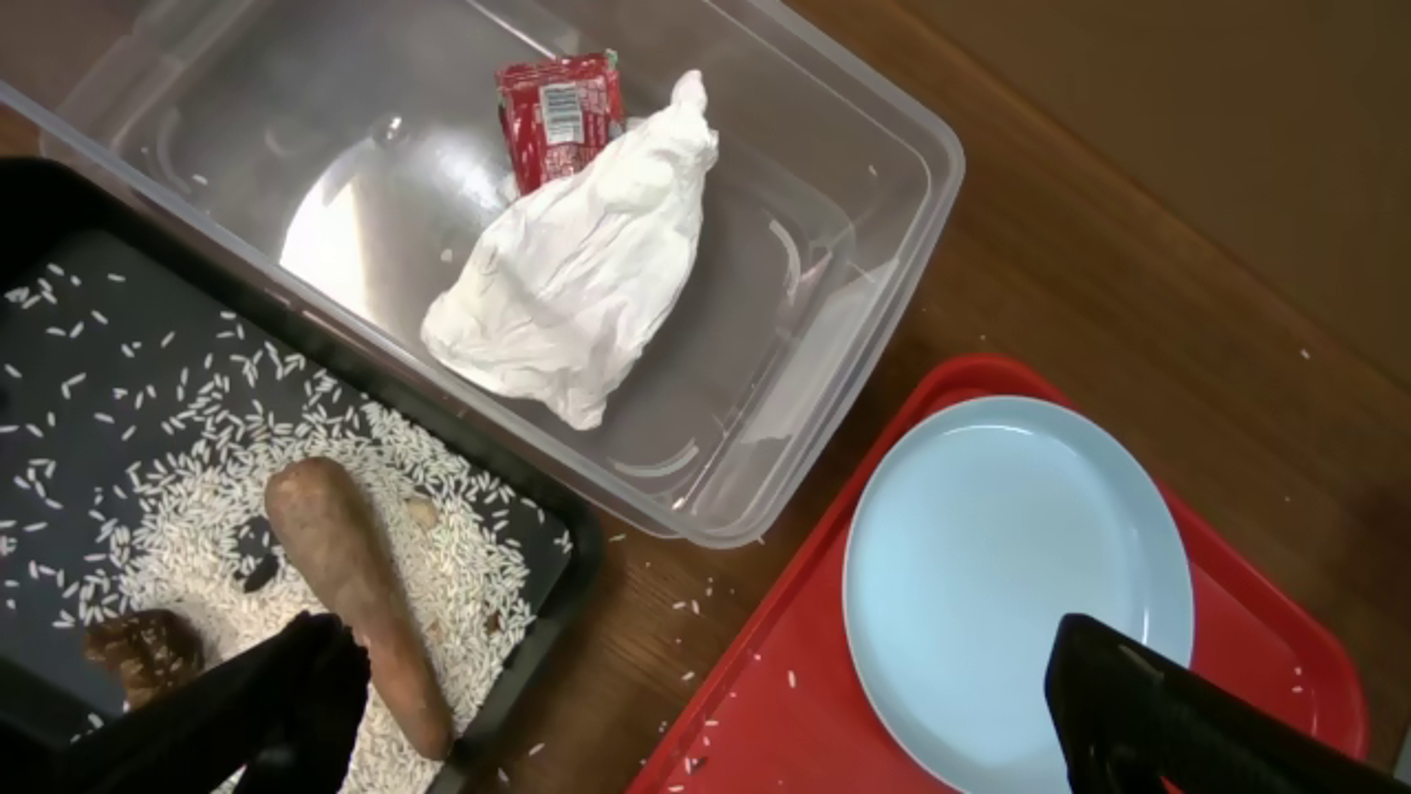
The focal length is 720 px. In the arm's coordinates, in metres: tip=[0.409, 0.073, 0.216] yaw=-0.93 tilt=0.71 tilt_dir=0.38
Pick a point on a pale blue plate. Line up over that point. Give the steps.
Pale blue plate: at (1015, 585)
Going straight down, the gripper lands at: (591, 589)
Gap right in the picture ≈ 0.206 m
Gap up in the picture ≈ 0.001 m
Picture right, in the arm's axes = (cos(yaw), sin(yaw)) = (cos(-0.93), sin(-0.93)) = (0.598, -0.802)
Picture up, in the arm's axes = (-sin(yaw), cos(yaw)) = (0.802, 0.598)
Move = gap right × picture right + gap up × picture up = 0.206 × (0.598, -0.802) + 0.001 × (0.802, 0.598) = (0.124, -0.165) m
Target = tip + move = (0.409, 0.073) + (0.124, -0.165) = (0.533, -0.092) m
Length of the move = √(0.124² + (-0.165)²) = 0.206 m
Lined up to begin with (within 0.02 m)? 0.206 ≥ 0.02, so no
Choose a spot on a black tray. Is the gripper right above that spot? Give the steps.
Black tray: at (552, 550)
Going straight down, the gripper lands at: (591, 589)
Gap right in the picture ≈ -0.018 m
Gap up in the picture ≈ 0.016 m
Picture right, in the arm's axes = (cos(yaw), sin(yaw)) = (cos(-0.93), sin(-0.93)) = (0.598, -0.802)
Picture up, in the arm's axes = (-sin(yaw), cos(yaw)) = (0.802, 0.598)
Move = gap right × picture right + gap up × picture up = -0.018 × (0.598, -0.802) + 0.016 × (0.802, 0.598) = (0.002, 0.024) m
Target = tip + move = (0.409, 0.073) + (0.002, 0.024) = (0.411, 0.097) m
Length of the move = √(0.002² + 0.024²) = 0.024 m
Lined up (within 0.02 m)? 0.024 ≥ 0.02, so no
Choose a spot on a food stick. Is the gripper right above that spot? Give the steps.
Food stick: at (353, 585)
Going straight down, the gripper lands at: (591, 589)
Gap right in the picture ≈ -0.090 m
Gap up in the picture ≈ 0.002 m
Picture right, in the arm's axes = (cos(yaw), sin(yaw)) = (cos(-0.93), sin(-0.93)) = (0.598, -0.802)
Picture up, in the arm's axes = (-sin(yaw), cos(yaw)) = (0.802, 0.598)
Move = gap right × picture right + gap up × picture up = -0.090 × (0.598, -0.802) + 0.002 × (0.802, 0.598) = (-0.052, 0.073) m
Target = tip + move = (0.409, 0.073) + (-0.052, 0.073) = (0.357, 0.146) m
Length of the move = √((-0.052)² + 0.073²) = 0.090 m
Lined up (within 0.02 m)? 0.090 ≥ 0.02, so no
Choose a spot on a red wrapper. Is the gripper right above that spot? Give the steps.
Red wrapper: at (558, 100)
Going straight down, the gripper lands at: (591, 589)
Gap right in the picture ≈ -0.026 m
Gap up in the picture ≈ 0.211 m
Picture right, in the arm's axes = (cos(yaw), sin(yaw)) = (cos(-0.93), sin(-0.93)) = (0.598, -0.802)
Picture up, in the arm's axes = (-sin(yaw), cos(yaw)) = (0.802, 0.598)
Move = gap right × picture right + gap up × picture up = -0.026 × (0.598, -0.802) + 0.211 × (0.802, 0.598) = (0.154, 0.147) m
Target = tip + move = (0.409, 0.073) + (0.154, 0.147) = (0.563, 0.220) m
Length of the move = √(0.154² + 0.147²) = 0.213 m
Lined up (within 0.02 m)? 0.213 ≥ 0.02, so no
